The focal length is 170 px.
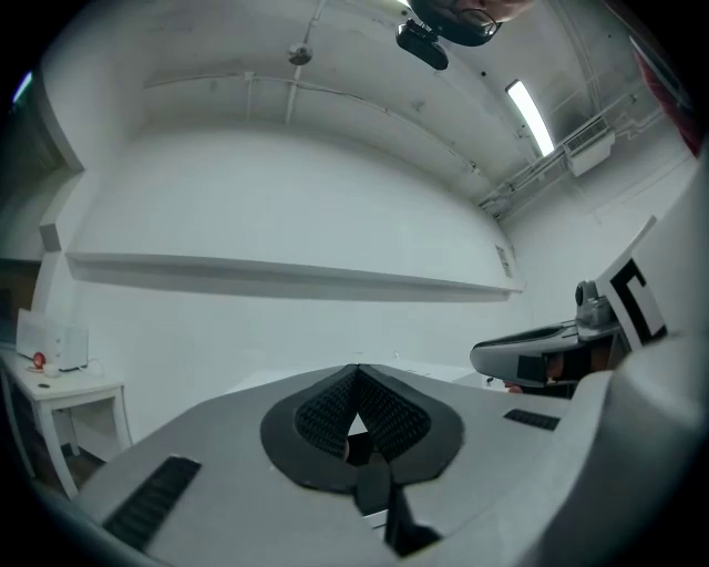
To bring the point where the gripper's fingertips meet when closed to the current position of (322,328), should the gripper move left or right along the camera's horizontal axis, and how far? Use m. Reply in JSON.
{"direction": "left", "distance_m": 0.198}

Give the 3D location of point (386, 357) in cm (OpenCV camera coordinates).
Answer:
(19.4, 49.1, 102.6)

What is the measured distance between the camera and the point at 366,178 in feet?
4.32

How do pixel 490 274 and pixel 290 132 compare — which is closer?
pixel 290 132

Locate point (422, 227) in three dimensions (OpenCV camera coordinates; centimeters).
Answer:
(59.3, -48.6, 140.0)

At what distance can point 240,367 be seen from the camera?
69.1 centimetres

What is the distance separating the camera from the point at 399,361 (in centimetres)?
104.5

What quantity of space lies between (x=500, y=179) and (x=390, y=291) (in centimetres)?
296.1

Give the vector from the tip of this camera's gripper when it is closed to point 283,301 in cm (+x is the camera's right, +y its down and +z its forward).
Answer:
(-41.4, 5.8, 77.4)

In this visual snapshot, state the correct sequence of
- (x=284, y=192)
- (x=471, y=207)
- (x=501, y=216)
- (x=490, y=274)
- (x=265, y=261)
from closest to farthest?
(x=265, y=261) < (x=284, y=192) < (x=490, y=274) < (x=471, y=207) < (x=501, y=216)

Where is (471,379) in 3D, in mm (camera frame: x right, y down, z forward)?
(195, 165, 227)

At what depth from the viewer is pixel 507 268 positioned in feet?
7.12

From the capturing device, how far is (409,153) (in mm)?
1690

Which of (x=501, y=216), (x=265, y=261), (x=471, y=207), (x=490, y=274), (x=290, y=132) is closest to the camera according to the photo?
(x=265, y=261)

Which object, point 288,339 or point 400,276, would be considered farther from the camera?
point 400,276

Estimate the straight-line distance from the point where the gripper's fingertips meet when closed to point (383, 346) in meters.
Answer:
1.02

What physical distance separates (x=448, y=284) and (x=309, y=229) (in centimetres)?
123.3

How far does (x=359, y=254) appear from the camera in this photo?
1.02m

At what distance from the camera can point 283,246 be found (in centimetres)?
83.5

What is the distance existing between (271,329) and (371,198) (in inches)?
45.72

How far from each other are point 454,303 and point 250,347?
1660 millimetres

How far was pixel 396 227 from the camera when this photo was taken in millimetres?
1245

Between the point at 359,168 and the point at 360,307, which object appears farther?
the point at 359,168

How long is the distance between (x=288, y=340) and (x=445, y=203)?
2.19 meters

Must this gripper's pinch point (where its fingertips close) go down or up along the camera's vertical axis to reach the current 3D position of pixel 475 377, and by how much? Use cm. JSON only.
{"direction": "down", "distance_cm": 11.3}

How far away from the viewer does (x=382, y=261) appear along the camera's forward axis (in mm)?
1071

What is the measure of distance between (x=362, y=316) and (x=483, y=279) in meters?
1.51
